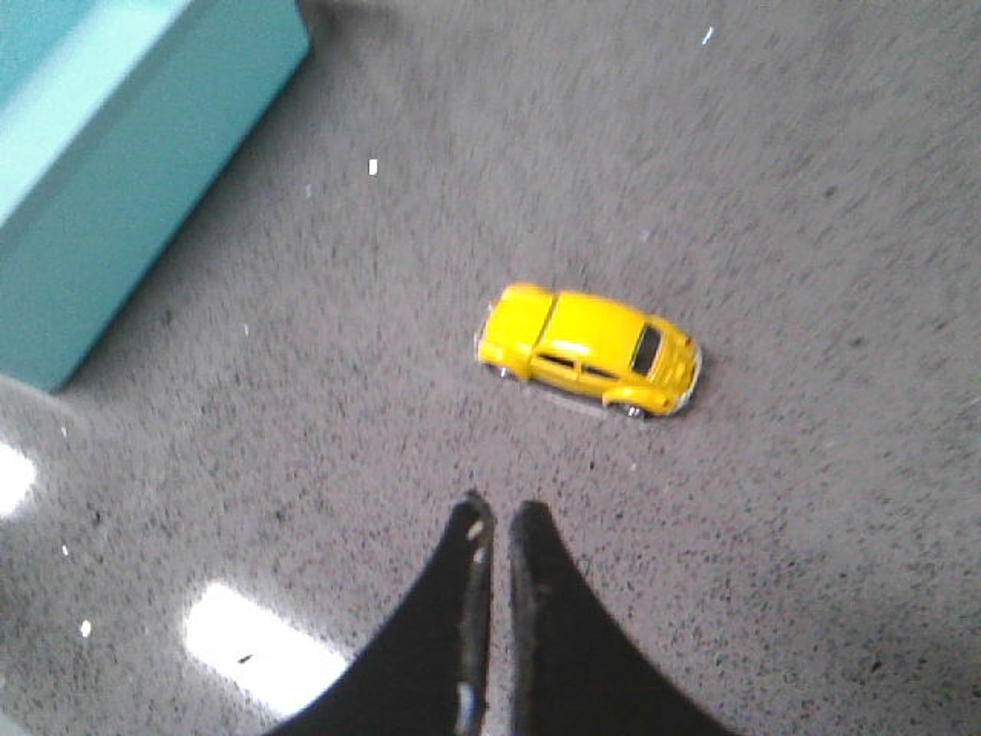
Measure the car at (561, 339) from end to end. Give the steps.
Real size: about 10.9 cm
Edges: (486, 316), (697, 381)
Size in the image = sqrt((697 - 486)^2 + (381 - 316)^2) = 221 px
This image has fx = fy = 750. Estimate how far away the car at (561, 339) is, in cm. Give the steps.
Depth = focal length * real size / size in the image = 750 * 10.9 / 221 = 37.0 cm
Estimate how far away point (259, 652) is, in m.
0.35
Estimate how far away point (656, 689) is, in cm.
6.9
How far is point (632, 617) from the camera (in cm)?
32.9
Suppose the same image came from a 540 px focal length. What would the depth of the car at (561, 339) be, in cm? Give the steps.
Depth = focal length * real size / size in the image = 540 * 10.9 / 221 = 26.6 cm
